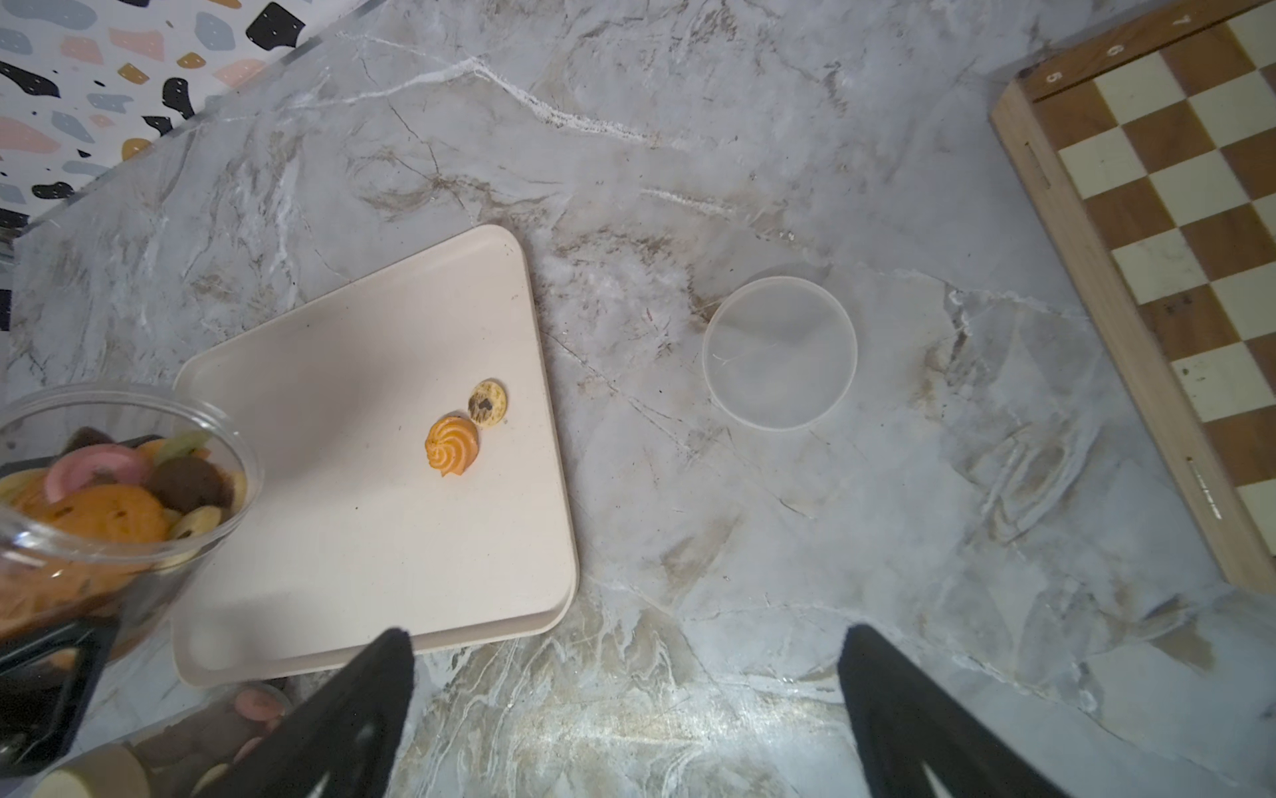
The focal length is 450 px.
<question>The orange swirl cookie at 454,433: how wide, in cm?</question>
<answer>About 4.0 centimetres across.</answer>
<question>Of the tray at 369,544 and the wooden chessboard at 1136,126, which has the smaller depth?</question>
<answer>That would be the wooden chessboard.</answer>
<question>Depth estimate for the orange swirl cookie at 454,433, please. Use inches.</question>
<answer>12.6 inches.</answer>
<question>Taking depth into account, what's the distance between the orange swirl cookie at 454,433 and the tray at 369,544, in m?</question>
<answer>Best guess: 0.109 metres.</answer>
